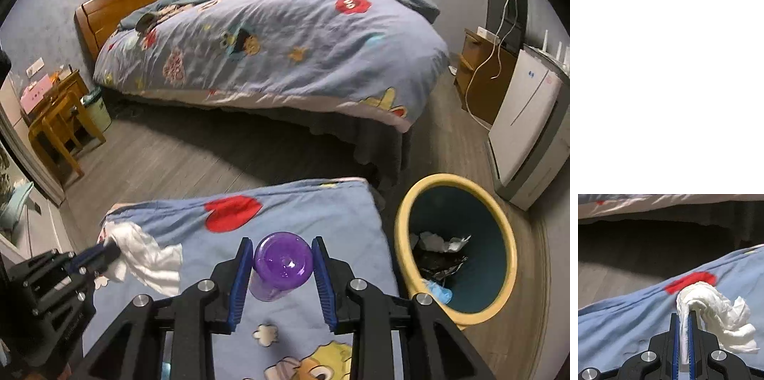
<question>Report the depth value at the point at [704, 214]. Report lengths in mm.</question>
<answer>approximately 556 mm</answer>
<question>Camera-to-blue cartoon blanket at [610, 331] range in mm?</question>
<answer>approximately 271 mm</answer>
<question>Compute the norm of the vector from the point at [704, 214] to the point at [643, 203]. Report lengths in mm.</question>
<answer>approximately 189 mm</answer>
<question>Is the camera closer to the point at [669, 209] than to the crumpled white tissue at [725, 315]? Write 1 for yes and 0 for no.</question>
<answer>0</answer>
<question>How far does the point at [689, 214] lie from the point of view of this shot in mm?</question>
<answer>approximately 572 mm</answer>
<question>What's the 3D distance the blue cartoon blanket at [610, 331] to the crumpled white tissue at [725, 315] in mm?</question>
<answer>approximately 193 mm</answer>
<question>Which of the point at [712, 345] and the point at [643, 203] is at the front, depth-wise?</question>
<answer>the point at [712, 345]</answer>
<question>At what distance from the camera does the point at [655, 340] appear in mm?</question>
<answer>approximately 95 mm</answer>
